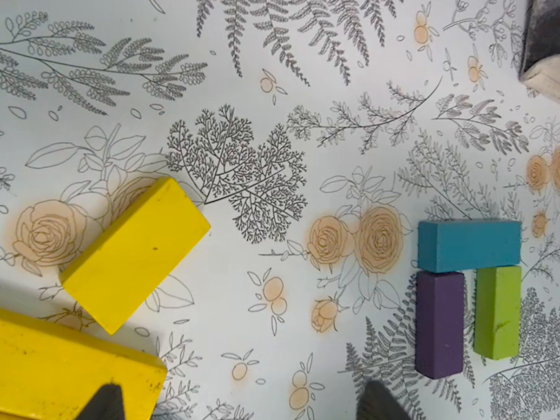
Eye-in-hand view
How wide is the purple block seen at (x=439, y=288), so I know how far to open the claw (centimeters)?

Somewhere near 3.1 centimeters.

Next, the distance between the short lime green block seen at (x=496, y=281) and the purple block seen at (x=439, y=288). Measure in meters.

About 0.060 meters apart.

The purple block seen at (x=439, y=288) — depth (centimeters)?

26.0 centimeters, roughly.

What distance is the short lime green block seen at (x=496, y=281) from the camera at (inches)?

It's roughly 11.3 inches from the lens.

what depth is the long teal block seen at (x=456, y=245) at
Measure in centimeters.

That's 26.8 centimeters.

